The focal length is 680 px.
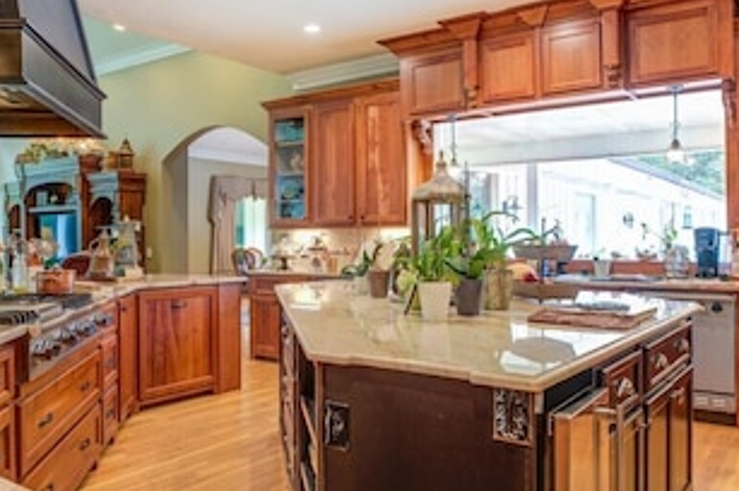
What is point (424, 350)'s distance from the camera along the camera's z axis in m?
1.72

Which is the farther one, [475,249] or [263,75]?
[263,75]

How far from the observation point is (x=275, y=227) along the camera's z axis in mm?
6865

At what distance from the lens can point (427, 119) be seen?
565 centimetres

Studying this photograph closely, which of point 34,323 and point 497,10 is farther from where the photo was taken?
point 497,10

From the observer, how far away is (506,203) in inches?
253

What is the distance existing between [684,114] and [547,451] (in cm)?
483

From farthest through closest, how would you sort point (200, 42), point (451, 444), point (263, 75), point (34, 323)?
point (263, 75) > point (200, 42) > point (34, 323) > point (451, 444)

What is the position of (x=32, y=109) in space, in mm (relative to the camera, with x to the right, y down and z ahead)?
(-1575, -620, 3228)

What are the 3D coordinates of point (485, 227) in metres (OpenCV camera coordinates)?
(0.43, -0.06, 2.60)

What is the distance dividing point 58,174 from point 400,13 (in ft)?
18.7

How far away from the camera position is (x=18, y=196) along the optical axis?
989 centimetres

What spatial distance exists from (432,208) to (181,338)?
2646 millimetres

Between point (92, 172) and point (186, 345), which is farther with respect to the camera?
point (92, 172)

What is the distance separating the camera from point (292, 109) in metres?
6.66

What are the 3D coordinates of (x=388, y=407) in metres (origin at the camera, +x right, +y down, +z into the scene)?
(0.04, 0.40, 1.65)

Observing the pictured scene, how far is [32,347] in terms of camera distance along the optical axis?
102 inches

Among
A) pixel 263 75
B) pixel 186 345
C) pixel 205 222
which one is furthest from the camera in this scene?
pixel 205 222

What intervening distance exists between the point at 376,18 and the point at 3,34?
3382 millimetres

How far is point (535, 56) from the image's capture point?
500 centimetres

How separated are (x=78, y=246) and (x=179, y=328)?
452 centimetres

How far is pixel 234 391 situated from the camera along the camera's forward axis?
5.21m

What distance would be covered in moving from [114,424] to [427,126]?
3421mm
